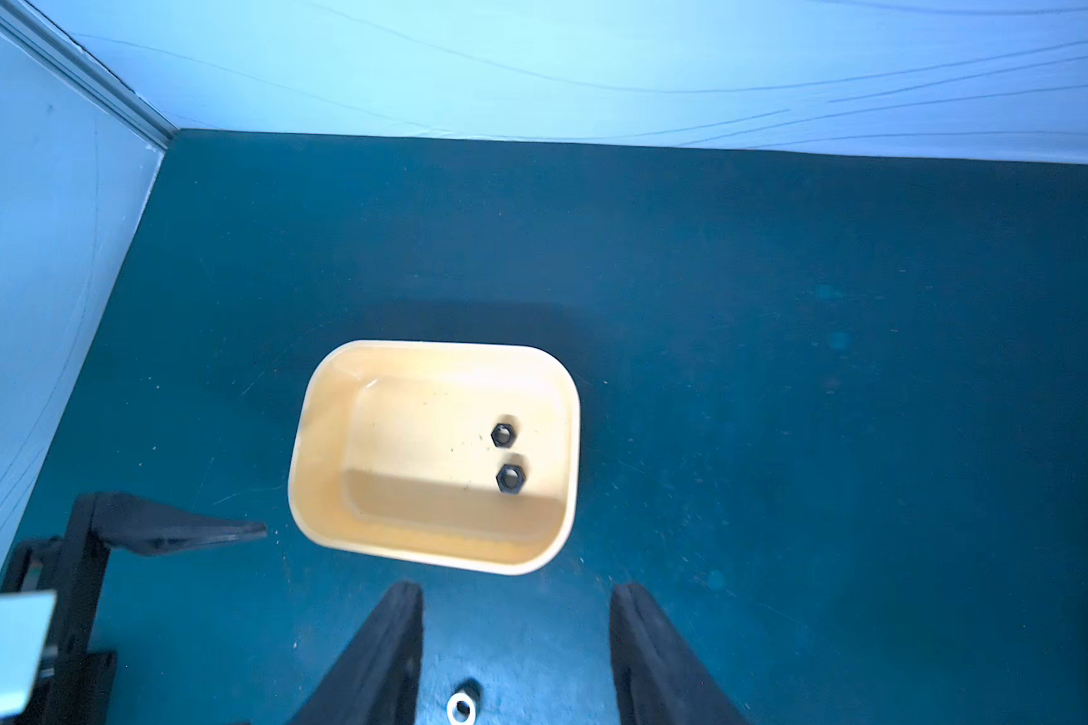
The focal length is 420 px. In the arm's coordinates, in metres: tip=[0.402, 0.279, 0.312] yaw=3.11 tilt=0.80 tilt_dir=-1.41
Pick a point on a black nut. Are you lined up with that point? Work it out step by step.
Black nut: pixel (512, 477)
Where the gripper would land if lowered vertically: (571, 542)
Error right in the picture ≈ -0.052 m
Error up in the picture ≈ 0.051 m
Picture right, in the arm's axes = (cos(yaw), sin(yaw)) = (cos(3.11), sin(3.11)) = (-1.000, 0.032)
Picture up, in the arm's axes = (-sin(yaw), cos(yaw)) = (-0.032, -1.000)
Move = error right × picture right + error up × picture up = -0.052 × (-1.000, 0.032) + 0.051 × (-0.032, -1.000) = (0.050, -0.053) m
New position = tip + move = (0.402, 0.279) + (0.050, -0.053) = (0.452, 0.226) m
Distance to move = √(0.050² + (-0.053)²) = 0.073 m
Lined up (within 0.02 m)? 0.073 ≥ 0.02, so no
